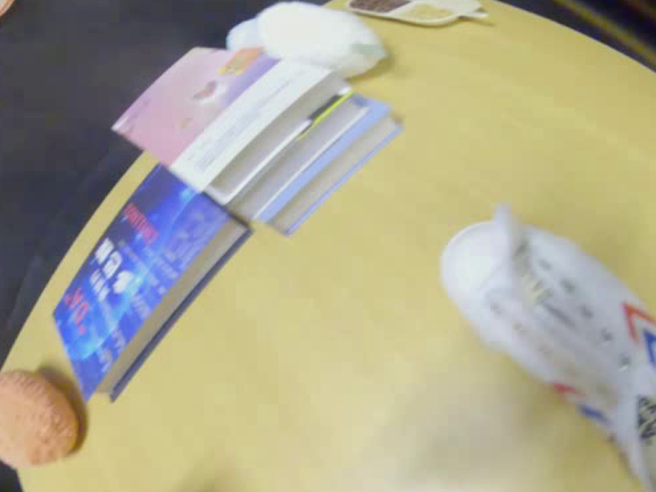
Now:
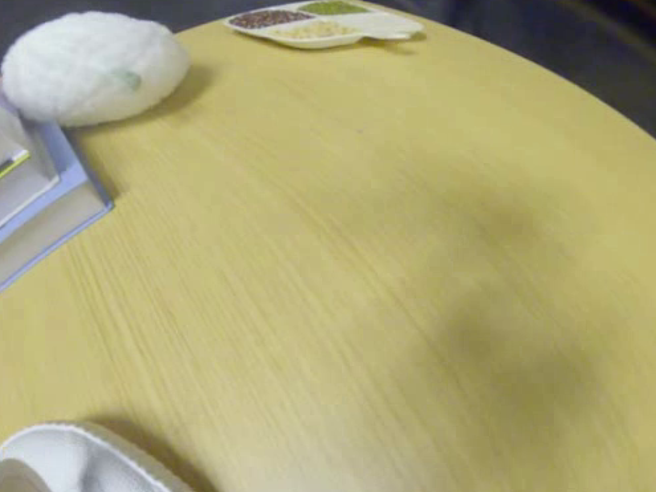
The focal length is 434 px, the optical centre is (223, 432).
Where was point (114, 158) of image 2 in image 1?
[374, 99]
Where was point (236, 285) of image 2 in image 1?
[522, 162]
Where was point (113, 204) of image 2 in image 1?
[402, 126]
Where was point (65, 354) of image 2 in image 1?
[434, 212]
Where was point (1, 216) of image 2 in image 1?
[336, 132]
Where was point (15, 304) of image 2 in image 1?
[364, 192]
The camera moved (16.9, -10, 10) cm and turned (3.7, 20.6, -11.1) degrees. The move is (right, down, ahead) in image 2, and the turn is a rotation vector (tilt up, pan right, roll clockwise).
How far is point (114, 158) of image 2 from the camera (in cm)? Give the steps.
In image 1: (374, 99)
Lens distortion: too large to triangulate
Depth by eye ≈ 22.7 cm
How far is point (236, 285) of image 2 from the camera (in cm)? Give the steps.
In image 1: (522, 162)
Lens distortion: too large to triangulate
Depth by eye ≈ 18.7 cm
